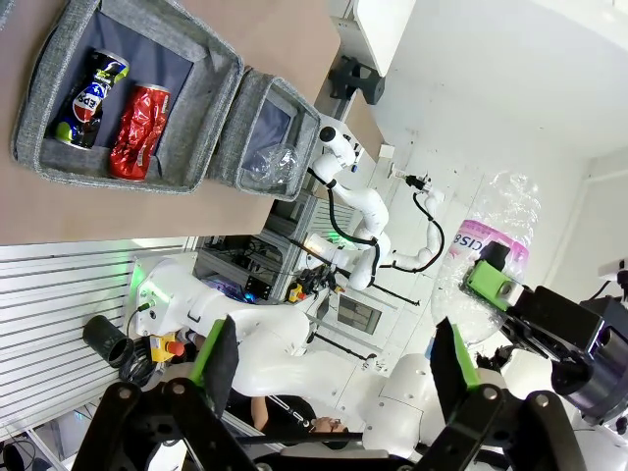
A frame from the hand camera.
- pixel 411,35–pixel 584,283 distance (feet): 8.0
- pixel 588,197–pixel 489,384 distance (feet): 11.7
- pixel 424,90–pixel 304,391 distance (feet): 11.2
